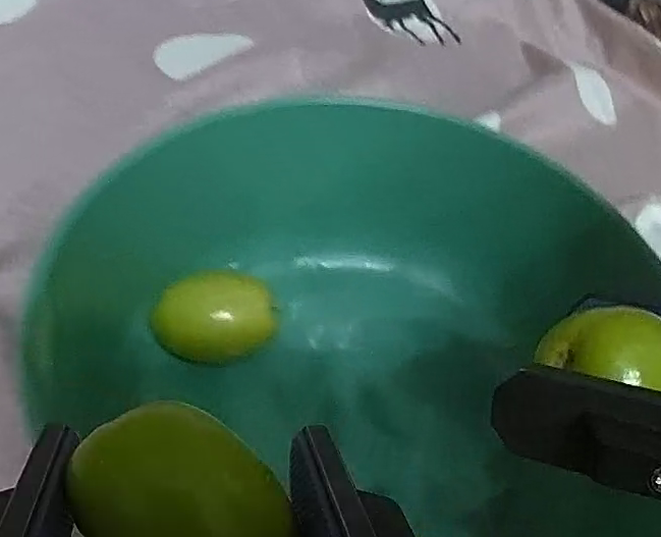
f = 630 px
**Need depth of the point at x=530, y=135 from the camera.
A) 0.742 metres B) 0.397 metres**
B

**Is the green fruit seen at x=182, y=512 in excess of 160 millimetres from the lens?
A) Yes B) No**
B

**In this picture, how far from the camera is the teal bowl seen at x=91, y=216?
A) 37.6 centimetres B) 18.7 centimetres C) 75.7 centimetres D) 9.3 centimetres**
B

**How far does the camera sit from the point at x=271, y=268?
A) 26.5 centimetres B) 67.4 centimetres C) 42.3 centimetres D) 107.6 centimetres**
A

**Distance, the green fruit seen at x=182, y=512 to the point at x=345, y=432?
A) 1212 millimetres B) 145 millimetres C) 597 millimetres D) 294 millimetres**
B

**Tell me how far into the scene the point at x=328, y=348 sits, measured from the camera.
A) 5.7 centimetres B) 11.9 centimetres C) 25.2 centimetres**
C

